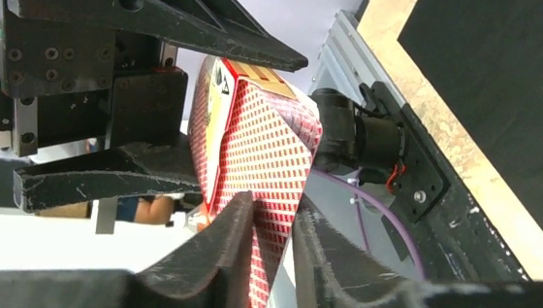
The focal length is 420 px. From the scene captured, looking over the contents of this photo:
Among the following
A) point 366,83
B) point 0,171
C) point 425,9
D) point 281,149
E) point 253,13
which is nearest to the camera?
point 281,149

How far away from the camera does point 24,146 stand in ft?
0.659

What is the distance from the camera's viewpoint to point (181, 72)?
244 millimetres

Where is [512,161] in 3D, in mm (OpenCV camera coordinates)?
(220, 7, 379)

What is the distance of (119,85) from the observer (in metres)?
0.215

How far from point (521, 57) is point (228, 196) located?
33.8 centimetres

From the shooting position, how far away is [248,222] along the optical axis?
116mm

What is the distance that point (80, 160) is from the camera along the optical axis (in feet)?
0.700

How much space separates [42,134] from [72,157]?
0.059 ft

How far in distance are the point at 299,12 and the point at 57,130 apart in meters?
0.564

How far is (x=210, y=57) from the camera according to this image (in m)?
0.202

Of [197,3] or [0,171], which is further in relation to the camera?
[0,171]

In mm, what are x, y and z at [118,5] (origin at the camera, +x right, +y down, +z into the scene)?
(-63, -61, 172)

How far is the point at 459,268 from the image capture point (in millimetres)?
420

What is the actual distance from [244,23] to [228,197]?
0.092 m

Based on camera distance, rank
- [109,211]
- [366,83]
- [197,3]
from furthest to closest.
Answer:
[109,211]
[366,83]
[197,3]

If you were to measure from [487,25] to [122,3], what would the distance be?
1.231 feet

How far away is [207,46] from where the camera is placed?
18.2cm

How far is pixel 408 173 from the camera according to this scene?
498 mm

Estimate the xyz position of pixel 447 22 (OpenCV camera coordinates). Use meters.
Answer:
(0.200, -0.149, 0.472)

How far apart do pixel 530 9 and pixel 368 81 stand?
0.848 feet

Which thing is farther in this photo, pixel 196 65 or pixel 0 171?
pixel 0 171

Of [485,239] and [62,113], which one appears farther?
[485,239]
